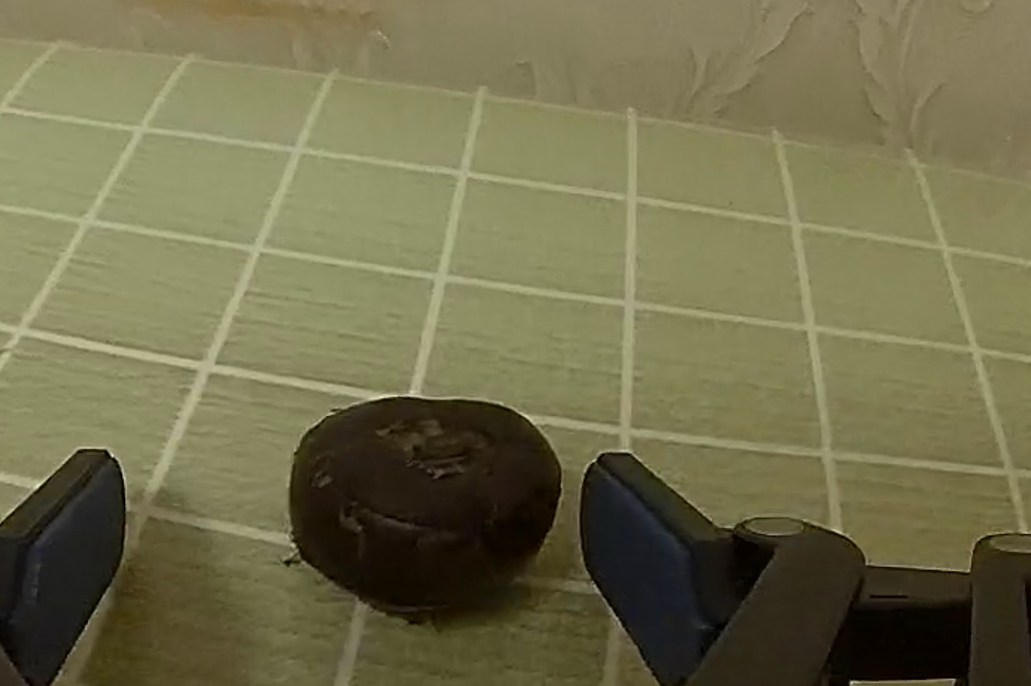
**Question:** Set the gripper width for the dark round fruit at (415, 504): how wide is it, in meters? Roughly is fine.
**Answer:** 0.04

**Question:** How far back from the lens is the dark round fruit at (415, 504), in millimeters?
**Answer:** 147

